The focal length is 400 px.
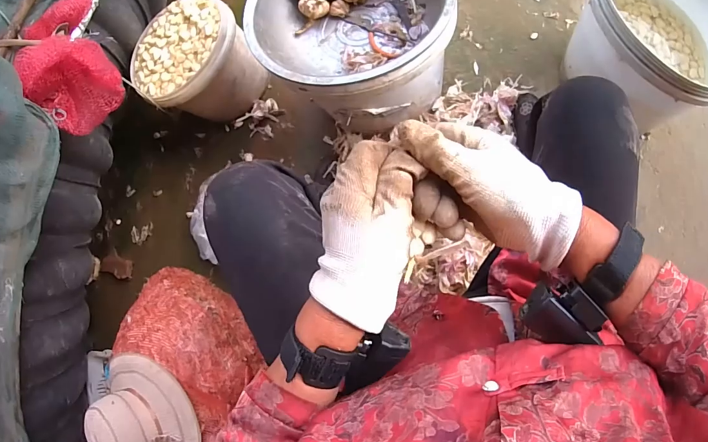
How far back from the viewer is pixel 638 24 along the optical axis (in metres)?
0.602

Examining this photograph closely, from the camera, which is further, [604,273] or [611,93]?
[611,93]

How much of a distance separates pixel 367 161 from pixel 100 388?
1.168 metres

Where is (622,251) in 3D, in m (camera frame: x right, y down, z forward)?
(0.178, 0.015, 0.221)

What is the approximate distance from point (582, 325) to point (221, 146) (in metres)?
0.930

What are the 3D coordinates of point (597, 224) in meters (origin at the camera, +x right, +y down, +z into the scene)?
(0.165, -0.002, 0.235)

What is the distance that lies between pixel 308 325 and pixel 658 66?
61.2 cm

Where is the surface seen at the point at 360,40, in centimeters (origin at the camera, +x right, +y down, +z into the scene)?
(0.6, -30.5, 62.2)

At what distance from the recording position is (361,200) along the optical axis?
0.262 metres

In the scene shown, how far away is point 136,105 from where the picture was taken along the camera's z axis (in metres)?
1.045

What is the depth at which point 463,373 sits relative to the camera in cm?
23.8

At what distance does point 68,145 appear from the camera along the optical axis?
620 mm

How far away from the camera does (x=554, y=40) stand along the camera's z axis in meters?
0.837

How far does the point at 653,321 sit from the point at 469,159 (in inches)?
6.78

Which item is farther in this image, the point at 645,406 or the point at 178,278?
the point at 178,278

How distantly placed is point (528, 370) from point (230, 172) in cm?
35.6

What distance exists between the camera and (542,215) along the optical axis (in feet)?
0.778

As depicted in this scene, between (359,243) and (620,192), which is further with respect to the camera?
(620,192)

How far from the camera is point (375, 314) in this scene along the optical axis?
270 mm

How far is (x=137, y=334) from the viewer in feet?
2.392

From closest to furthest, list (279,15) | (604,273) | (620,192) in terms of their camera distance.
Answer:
(604,273) → (620,192) → (279,15)

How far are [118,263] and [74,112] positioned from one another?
0.606m

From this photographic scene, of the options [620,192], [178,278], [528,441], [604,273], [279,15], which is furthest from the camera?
[178,278]
